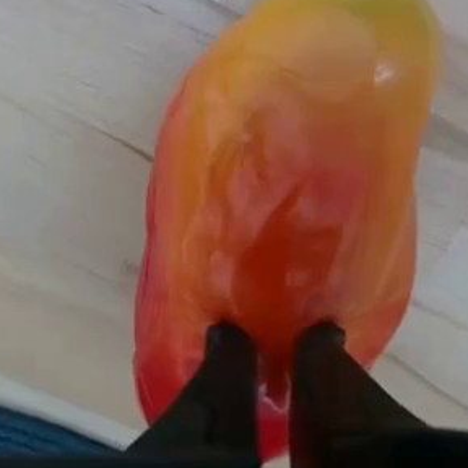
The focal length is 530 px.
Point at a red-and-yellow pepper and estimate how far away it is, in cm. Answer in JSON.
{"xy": [290, 207], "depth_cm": 10.5}
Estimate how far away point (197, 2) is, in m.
0.137
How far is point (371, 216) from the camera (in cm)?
10.8
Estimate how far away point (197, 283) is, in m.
0.111
